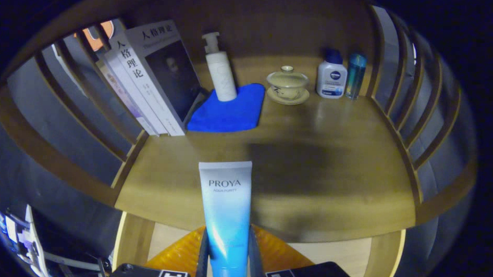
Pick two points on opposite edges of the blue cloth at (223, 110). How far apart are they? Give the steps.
Real span ≈ 13.9 cm
Opposite edges: (193, 114), (262, 105)
Apparent span = √((262 - 193)² + (114 - 105)²) = 70 px
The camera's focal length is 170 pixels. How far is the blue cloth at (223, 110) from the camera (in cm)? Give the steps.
Distance = focal length · real span / apparent span = 170 · 13.9 / 70 = 33.8 cm
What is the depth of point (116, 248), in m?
0.214
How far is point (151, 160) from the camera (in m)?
0.300
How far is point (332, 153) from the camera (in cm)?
22.9
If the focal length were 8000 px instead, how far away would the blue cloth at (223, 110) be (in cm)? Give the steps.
Distance = focal length · real span / apparent span = 8000 · 13.9 / 70 = 1588.6 cm
